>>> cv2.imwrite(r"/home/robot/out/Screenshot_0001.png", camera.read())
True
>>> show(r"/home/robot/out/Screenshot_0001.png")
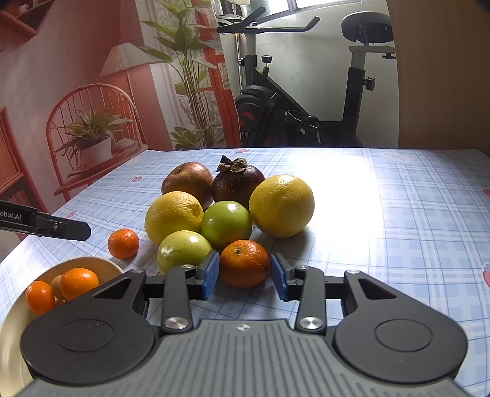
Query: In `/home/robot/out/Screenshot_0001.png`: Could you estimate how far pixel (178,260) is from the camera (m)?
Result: 0.158 m.
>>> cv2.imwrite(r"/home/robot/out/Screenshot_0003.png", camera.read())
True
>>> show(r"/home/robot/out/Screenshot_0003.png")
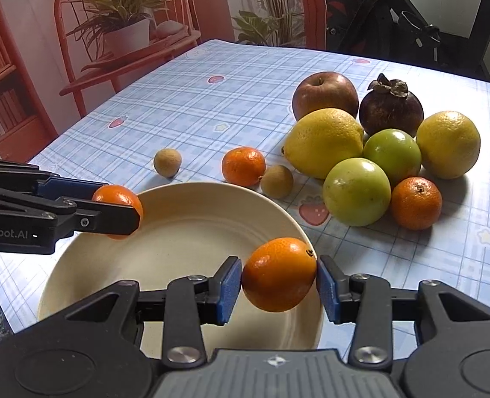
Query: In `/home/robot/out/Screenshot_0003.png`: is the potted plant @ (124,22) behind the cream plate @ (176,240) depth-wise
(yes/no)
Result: Yes.
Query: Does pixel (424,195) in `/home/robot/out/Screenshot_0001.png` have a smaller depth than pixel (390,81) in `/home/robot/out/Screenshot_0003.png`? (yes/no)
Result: Yes.
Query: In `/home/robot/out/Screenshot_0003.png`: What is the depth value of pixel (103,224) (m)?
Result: 0.175 m.
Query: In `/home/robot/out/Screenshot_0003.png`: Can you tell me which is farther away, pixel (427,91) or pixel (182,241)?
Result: Pixel (427,91).
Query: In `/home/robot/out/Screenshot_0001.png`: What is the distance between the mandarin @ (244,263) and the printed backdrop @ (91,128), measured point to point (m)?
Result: 0.912 m.
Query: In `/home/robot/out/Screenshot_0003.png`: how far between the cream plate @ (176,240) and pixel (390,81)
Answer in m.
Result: 0.230 m.
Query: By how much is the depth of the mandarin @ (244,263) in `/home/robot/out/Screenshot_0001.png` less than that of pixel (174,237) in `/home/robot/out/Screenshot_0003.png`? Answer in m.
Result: 0.107 m.
